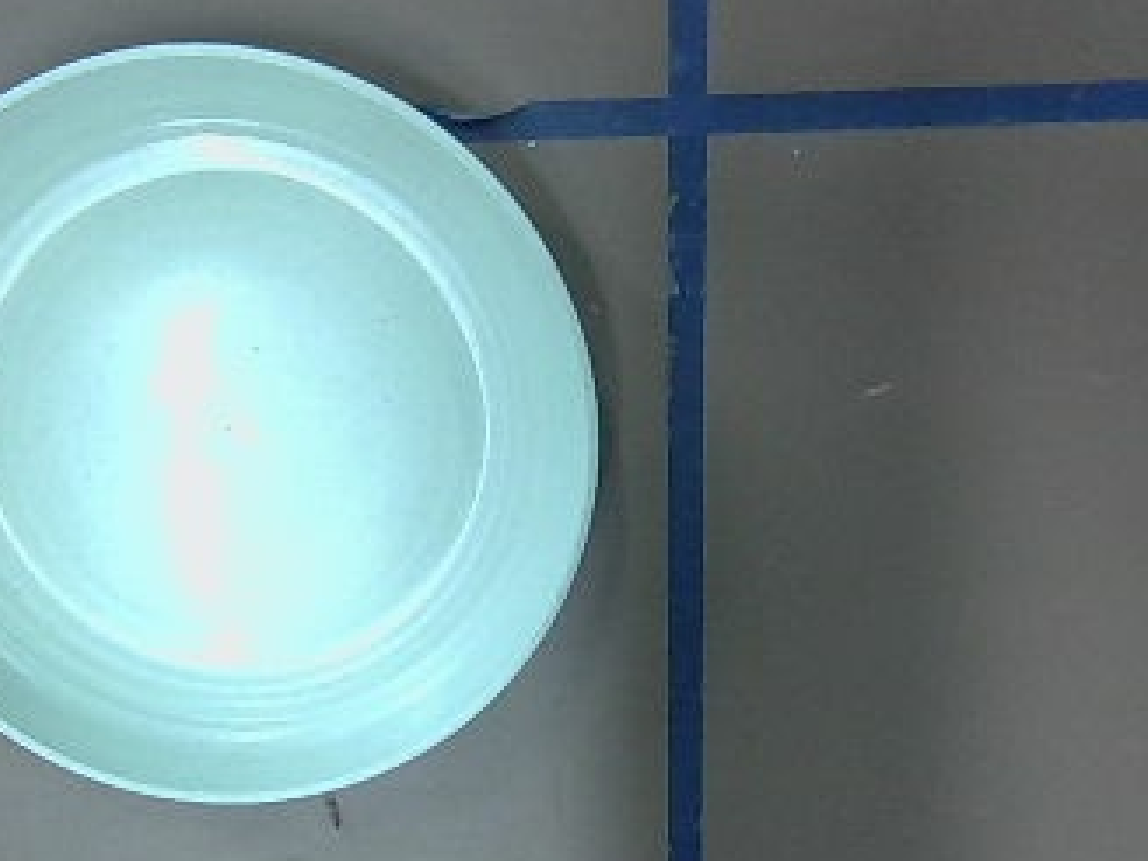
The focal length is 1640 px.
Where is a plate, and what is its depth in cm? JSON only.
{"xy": [215, 411], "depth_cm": 43.5}
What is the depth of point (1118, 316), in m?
0.432
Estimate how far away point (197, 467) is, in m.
0.439
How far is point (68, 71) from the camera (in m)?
0.393
